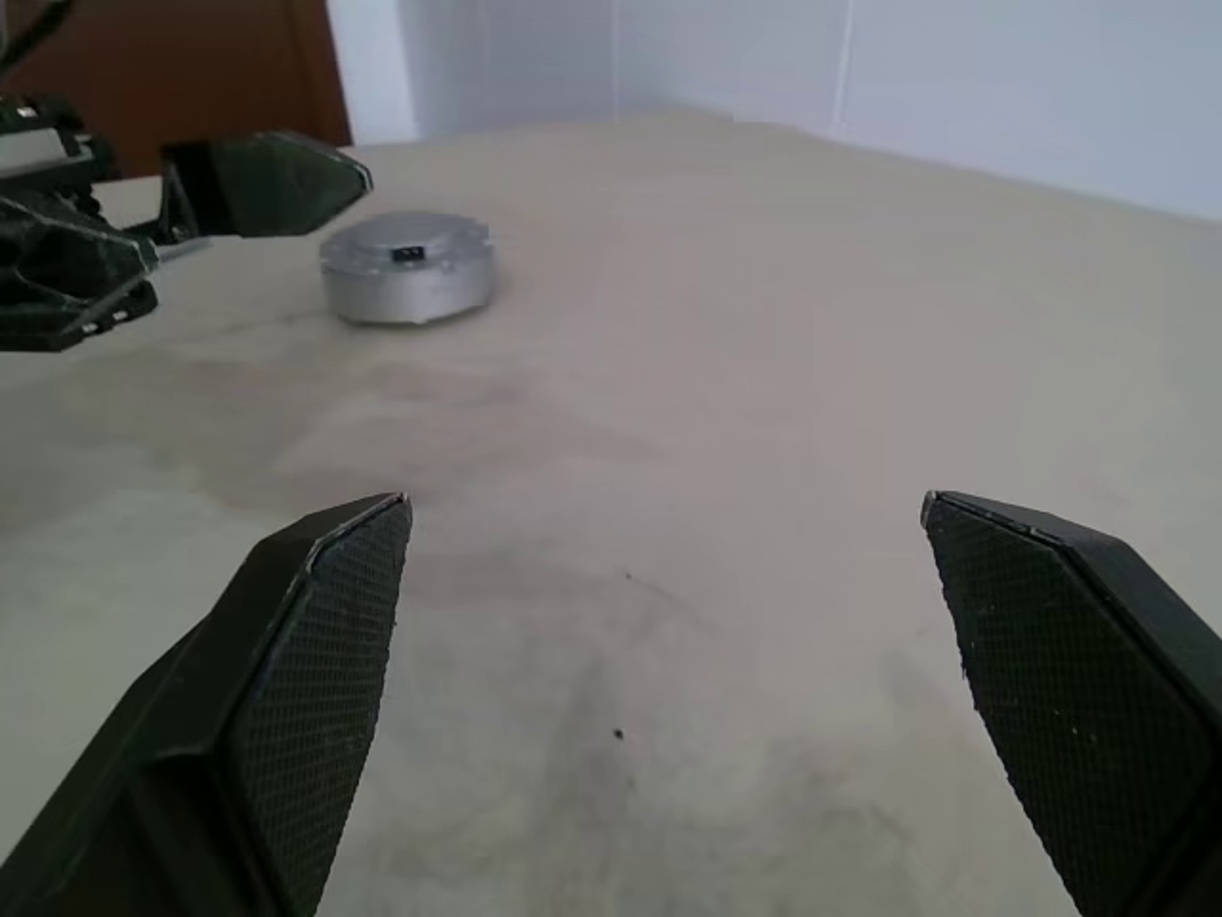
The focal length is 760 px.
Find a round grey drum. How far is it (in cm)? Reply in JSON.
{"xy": [396, 268], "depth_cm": 36.4}
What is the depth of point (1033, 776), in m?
0.08
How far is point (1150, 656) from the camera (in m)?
0.06
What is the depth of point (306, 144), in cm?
21.4
